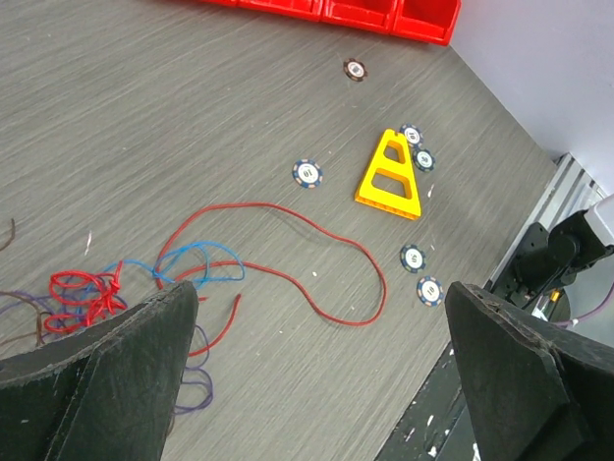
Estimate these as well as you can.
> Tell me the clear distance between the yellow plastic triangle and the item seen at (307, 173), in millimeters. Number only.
49
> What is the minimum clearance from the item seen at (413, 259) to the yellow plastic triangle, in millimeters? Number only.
39
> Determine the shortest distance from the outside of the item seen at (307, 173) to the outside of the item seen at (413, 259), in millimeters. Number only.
141
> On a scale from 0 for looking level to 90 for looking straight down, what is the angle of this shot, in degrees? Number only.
61
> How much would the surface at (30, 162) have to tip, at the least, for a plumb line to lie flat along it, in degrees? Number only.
90
